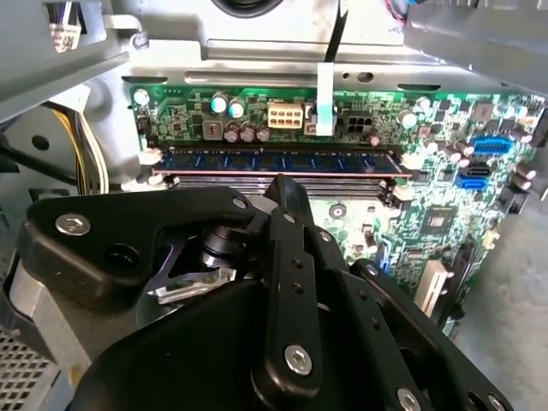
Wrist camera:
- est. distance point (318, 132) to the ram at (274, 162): 2.8cm
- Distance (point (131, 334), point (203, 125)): 14.3cm
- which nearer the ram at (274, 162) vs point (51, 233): point (51, 233)
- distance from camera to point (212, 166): 17.7cm
